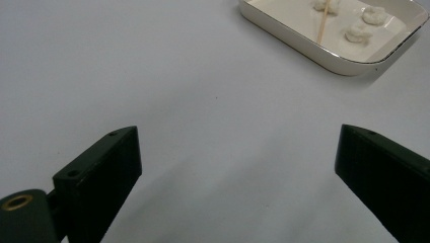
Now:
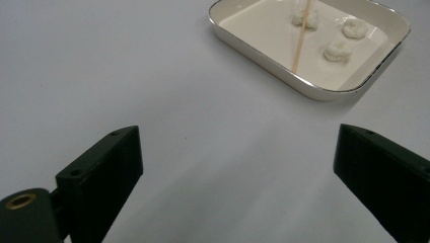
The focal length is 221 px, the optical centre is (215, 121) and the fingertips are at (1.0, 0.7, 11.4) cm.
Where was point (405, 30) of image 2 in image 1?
[423, 18]
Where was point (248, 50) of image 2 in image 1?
[276, 24]
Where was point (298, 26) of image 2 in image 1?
[320, 12]
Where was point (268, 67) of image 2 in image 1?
[293, 41]
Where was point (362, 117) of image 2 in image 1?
[382, 94]
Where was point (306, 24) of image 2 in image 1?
[328, 9]
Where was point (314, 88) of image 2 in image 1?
[339, 59]
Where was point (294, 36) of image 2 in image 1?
[316, 20]
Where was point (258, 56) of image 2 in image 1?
[284, 30]
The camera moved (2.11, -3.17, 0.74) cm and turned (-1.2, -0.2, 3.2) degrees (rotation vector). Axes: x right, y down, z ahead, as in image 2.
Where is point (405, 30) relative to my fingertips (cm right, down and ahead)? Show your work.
Match in image 1: (423, 18)
Lens distortion: small
Corrected for the turn = (423, 18) rotated by (1.2, 0.2, -3.2) degrees = (420, 0)
Disparity in y = 0 - 30 = -30 px
Pixels from centre = 0 - 121 = -121 px
Depth = (focal length * move down - pixels from centre * move ahead) / disparity = (221 * (-3.17) - (-121) * 0.74) / (-30) = (-700.57 - (-89.54)) / (-30) = -611.03 / (-30) = 20.4 cm
Right of the camera: about 17.7 cm
Down from the camera: about -8.5 cm
From the fingertips = (right, down, depth) - fingertips = (17.7, -8.5, 20.4) - (1.0, 0.7, 11.4) = (16.7, -9.2, 9.0) cm
Is that point where the fingertips would close? no
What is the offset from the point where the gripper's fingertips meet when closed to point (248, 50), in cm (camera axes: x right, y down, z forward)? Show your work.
Match in image 1: (276, 24)
Lens distortion: small
Corrected for the turn = (276, 24) rotated by (1.2, 0.2, -3.2) degrees = (272, 15)
Disparity in y = 15 - 50 = -35 px
Pixels from centre = 15 - 121 = -106 px
Depth = (focal length * move down - pixels from centre * move ahead) / disparity = (221 * (-3.17) - (-106) * 0.74) / (-35) = (-700.57 - (-78.44)) / (-35) = -622.13 / (-35) = 17.8 cm
Right of the camera = (x - centre x) * depth / focal length = (248 - 215) * 17.8 / 221 = 2.7 cm
Down from the camera = (y - centre y) * depth / focal length = (50 - 121) * 17.8 / 221 = -5.7 cm
From the fingertips = (right, down, depth) - fingertips = (2.7, -5.7, 17.8) - (1.0, 0.7, 11.4) = (1.7, -6.4, 6.4) cm
Is that point where the fingertips would close? no
